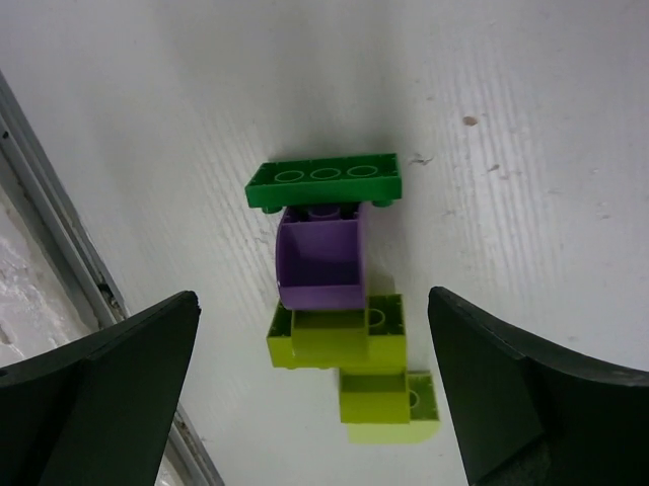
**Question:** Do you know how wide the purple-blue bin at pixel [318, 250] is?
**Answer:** Somewhere near 32 mm.

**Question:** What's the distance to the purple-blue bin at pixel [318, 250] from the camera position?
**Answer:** 153 mm from the camera.

